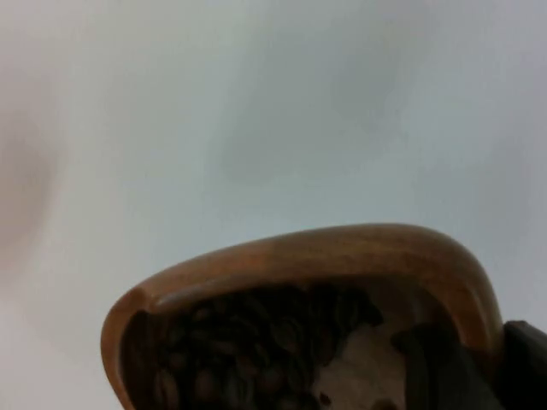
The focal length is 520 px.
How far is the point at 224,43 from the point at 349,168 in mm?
111

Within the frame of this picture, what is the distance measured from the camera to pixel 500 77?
31.3 centimetres

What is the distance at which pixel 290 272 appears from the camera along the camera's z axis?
111mm

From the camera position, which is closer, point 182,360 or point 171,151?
point 182,360

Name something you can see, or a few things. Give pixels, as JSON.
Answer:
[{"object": "cup", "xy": [342, 248]}]

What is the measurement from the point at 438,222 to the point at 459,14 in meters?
0.125

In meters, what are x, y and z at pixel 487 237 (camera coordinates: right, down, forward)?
(0.129, 0.010, 0.315)

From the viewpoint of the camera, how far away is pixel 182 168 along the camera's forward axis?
0.333 m

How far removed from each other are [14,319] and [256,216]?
175mm

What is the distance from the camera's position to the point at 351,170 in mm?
322

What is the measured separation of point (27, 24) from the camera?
1.119 feet

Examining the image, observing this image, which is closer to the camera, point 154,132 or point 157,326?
point 157,326

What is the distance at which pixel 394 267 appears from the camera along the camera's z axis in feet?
0.351

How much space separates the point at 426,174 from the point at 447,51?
0.075 meters

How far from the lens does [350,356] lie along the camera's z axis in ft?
0.427

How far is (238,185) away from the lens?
330 mm

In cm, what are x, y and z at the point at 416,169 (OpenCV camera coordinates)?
(8.8, -3.1, 31.8)

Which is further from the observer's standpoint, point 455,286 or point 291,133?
point 291,133
